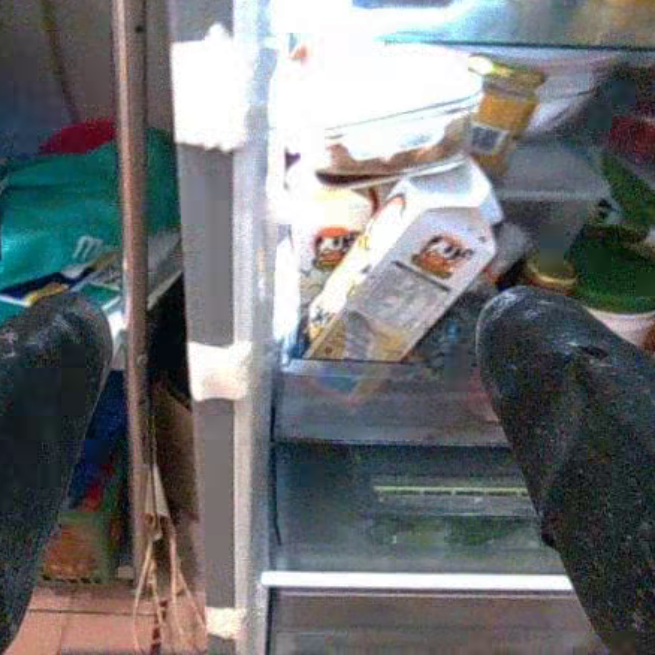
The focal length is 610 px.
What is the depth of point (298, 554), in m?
0.49
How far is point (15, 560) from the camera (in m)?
0.07
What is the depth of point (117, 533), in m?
0.75
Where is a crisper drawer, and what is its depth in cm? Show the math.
Position in the image: (361, 509)
Opposite edges: (418, 571), (420, 447)
Apparent size = √((420 − 418)² + (571 − 447)²) = 124 px
True size ≈ 11.1 cm
Distance = focal length × true size ÷ apparent size = 610 × 11.1 ÷ 124 = 54.6 cm
